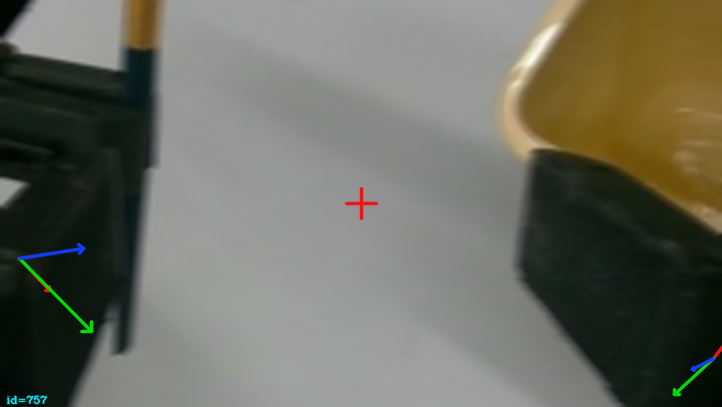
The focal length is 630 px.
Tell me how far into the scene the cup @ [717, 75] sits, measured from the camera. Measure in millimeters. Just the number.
222
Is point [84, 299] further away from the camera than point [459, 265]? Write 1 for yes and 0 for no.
0
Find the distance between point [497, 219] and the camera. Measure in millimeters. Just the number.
262
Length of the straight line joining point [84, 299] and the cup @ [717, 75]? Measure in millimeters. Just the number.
216
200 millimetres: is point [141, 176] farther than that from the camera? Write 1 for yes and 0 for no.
0
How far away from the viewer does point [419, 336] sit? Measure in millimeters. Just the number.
259
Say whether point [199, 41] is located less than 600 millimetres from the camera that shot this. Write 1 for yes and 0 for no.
1
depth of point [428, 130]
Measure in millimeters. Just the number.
287
